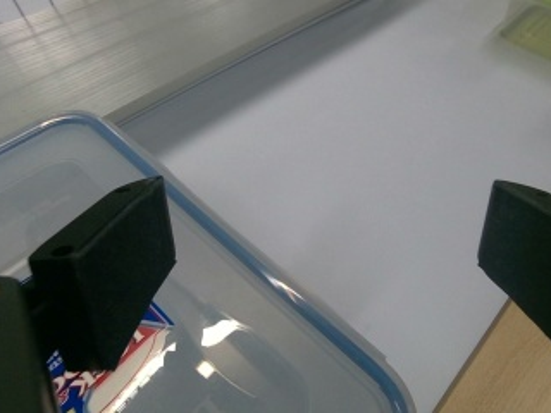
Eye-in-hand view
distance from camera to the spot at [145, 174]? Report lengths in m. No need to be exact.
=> about 0.24 meters
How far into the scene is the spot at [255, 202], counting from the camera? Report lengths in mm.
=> about 230 millimeters
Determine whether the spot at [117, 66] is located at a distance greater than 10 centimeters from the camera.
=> yes
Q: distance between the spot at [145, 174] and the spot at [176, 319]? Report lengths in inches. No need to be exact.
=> about 4 inches
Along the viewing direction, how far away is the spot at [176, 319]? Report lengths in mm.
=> about 189 millimeters
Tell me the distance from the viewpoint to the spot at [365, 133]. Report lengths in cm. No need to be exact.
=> about 26 centimeters
